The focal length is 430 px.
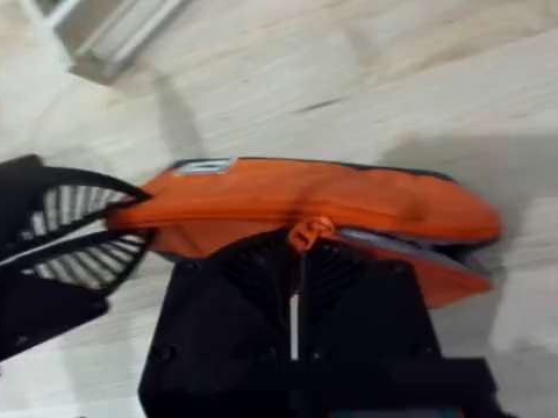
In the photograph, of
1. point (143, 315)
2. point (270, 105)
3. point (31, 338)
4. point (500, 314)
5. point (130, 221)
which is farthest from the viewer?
point (143, 315)

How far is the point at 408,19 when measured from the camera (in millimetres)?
278

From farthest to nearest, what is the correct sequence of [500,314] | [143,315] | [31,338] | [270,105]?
[143,315] > [270,105] > [500,314] > [31,338]

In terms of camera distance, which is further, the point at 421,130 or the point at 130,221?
the point at 421,130

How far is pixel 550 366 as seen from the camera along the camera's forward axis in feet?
0.822

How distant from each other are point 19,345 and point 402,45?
0.277 metres

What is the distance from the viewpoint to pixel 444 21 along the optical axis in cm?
27.1

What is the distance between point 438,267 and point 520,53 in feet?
0.492

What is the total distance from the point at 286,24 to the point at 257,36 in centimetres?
2.3

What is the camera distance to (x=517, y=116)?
256 millimetres

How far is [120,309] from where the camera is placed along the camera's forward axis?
352 mm

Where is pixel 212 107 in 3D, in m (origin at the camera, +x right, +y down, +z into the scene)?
(-0.051, -0.078, 0.325)

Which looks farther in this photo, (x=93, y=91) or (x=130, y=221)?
(x=93, y=91)

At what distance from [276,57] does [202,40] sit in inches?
2.49

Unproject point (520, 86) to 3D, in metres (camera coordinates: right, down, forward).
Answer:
(0.148, -0.075, 0.256)

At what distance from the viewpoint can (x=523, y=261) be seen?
25.5cm

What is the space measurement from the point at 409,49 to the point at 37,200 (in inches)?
9.37

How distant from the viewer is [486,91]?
0.861ft

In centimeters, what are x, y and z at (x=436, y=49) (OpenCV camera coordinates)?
(10.2, -10.4, 27.2)

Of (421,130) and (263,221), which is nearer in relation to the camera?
(263,221)

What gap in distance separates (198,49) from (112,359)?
0.854 ft

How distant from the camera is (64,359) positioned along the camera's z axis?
1.219 feet

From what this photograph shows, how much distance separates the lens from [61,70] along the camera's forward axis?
374 mm
